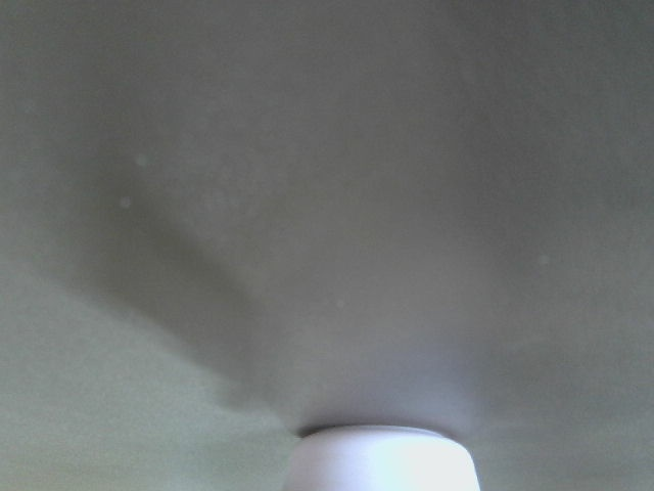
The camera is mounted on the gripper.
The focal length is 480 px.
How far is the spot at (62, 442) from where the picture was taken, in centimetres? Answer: 18.4 centimetres
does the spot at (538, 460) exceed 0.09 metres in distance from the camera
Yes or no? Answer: yes
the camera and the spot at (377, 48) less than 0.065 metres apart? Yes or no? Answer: yes
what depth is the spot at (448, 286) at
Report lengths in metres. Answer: 0.069 metres
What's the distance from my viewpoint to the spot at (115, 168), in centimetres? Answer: 5.1 centimetres
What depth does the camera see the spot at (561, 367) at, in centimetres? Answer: 9.3 centimetres
